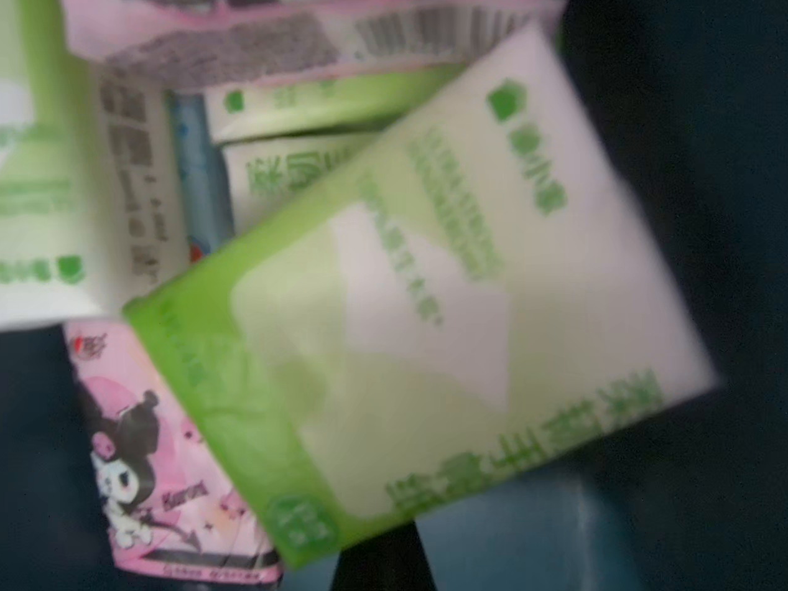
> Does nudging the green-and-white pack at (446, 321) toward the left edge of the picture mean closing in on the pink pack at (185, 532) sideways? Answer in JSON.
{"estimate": "yes"}
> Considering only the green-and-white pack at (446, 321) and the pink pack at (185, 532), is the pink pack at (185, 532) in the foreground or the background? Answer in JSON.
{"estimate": "the background"}
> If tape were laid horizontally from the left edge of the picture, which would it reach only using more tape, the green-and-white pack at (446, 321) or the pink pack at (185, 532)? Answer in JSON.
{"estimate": "the green-and-white pack"}
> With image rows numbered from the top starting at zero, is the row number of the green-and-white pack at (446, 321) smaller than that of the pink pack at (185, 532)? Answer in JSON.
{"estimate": "yes"}
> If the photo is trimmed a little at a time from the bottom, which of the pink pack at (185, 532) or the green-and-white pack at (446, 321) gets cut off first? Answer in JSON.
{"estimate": "the pink pack"}
